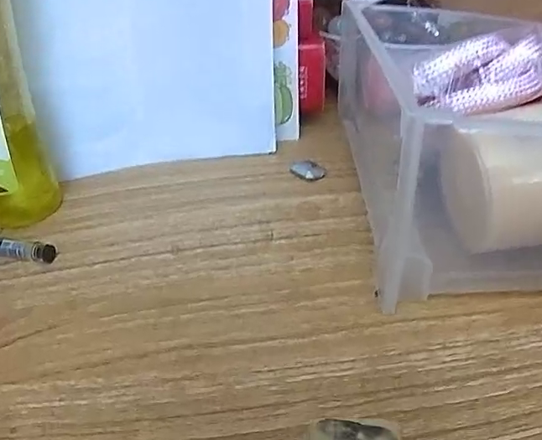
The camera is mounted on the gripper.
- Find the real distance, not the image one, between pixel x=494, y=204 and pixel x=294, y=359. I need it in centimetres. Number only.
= 8.3
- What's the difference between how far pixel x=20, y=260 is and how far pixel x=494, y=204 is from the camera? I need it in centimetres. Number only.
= 6.8
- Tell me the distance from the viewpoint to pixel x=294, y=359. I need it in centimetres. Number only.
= 16.5
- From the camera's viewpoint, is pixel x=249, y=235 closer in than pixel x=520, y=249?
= No
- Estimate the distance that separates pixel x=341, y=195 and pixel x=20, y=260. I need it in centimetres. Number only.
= 15.4
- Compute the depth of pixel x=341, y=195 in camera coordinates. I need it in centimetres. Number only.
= 24.3
